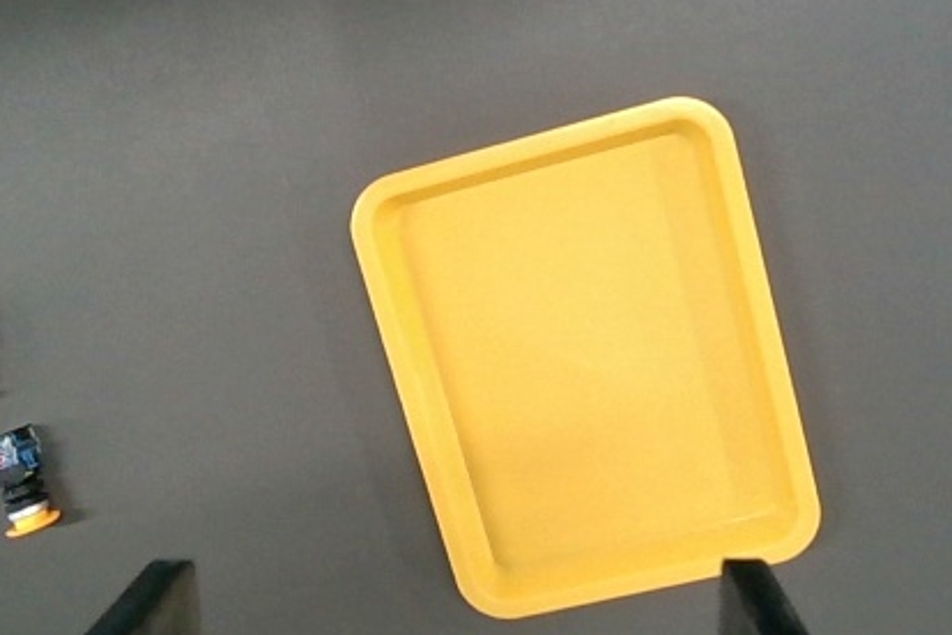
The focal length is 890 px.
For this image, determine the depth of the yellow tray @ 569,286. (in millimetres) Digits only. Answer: 637
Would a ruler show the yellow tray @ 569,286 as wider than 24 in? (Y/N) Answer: N
